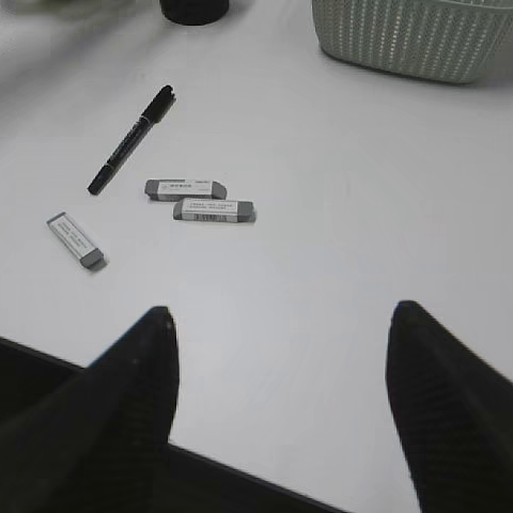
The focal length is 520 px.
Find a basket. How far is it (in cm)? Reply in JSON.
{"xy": [435, 40], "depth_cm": 47.3}
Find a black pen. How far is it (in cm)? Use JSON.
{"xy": [165, 98], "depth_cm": 48.6}
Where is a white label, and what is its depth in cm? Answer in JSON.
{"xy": [62, 224], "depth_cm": 40.2}
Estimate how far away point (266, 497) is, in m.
0.334
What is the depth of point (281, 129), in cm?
47.5
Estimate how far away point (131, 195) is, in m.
0.429
